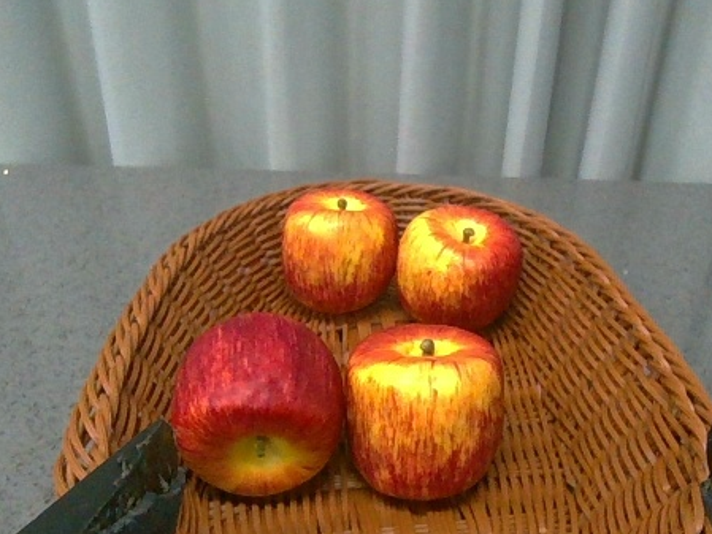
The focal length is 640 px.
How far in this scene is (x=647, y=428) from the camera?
244mm

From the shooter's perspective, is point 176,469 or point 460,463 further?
point 460,463

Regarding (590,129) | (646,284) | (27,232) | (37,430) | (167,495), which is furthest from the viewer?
(590,129)

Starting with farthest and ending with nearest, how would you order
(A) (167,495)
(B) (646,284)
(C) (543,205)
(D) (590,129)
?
(D) (590,129)
(C) (543,205)
(B) (646,284)
(A) (167,495)

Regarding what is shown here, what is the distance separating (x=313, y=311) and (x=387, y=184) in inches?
4.15

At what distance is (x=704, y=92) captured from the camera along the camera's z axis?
62.1cm

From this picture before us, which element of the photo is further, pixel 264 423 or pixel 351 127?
pixel 351 127

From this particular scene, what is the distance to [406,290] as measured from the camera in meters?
0.355

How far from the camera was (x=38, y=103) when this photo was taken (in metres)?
0.679

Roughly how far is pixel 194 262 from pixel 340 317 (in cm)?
9.3

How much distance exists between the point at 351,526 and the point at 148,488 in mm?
183

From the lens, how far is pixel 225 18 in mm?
638

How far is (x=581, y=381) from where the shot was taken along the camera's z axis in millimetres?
301

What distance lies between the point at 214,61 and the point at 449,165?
26.8 centimetres

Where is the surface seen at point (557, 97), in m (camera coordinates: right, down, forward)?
(0.206, -0.173, 0.647)

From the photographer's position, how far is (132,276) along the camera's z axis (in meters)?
0.464

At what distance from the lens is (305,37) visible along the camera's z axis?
62.1 centimetres

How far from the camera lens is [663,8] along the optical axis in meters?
0.593

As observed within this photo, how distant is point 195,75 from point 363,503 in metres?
0.534

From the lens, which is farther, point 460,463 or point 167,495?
point 460,463

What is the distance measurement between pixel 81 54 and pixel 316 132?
254mm

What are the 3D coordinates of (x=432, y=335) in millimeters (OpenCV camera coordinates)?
(33, 29, 270)

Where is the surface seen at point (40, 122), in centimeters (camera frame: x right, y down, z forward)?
(-33.7, -15.4, 68.9)
